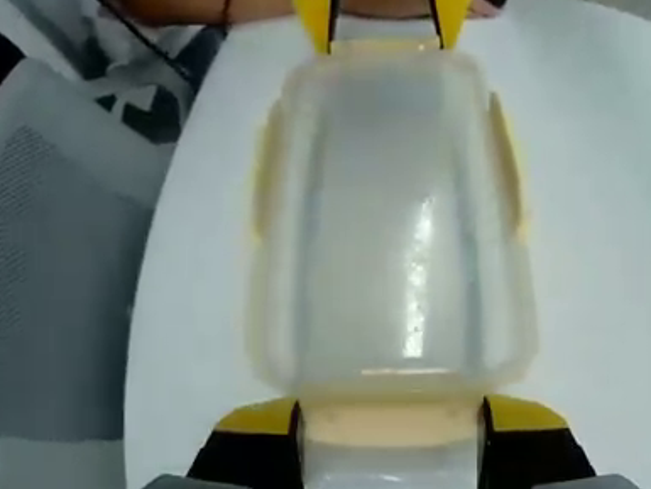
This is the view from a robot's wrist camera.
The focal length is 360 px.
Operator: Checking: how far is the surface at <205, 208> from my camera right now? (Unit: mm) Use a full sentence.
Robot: The depth of the surface at <205, 208> is 265 millimetres.
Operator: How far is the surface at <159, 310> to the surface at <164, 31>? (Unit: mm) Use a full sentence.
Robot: The surface at <159, 310> and the surface at <164, 31> sit about 520 millimetres from each other.
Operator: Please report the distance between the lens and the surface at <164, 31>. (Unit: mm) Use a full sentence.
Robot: The depth of the surface at <164, 31> is 505 millimetres.
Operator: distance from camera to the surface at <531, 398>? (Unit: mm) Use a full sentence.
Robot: The image puts the surface at <531, 398> at a depth of 175 millimetres.
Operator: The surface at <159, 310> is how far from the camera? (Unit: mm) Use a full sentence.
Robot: The surface at <159, 310> appears at a camera distance of 241 millimetres.
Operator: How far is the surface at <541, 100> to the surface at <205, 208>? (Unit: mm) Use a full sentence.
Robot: Between the surface at <541, 100> and the surface at <205, 208>, the distance is 294 millimetres.
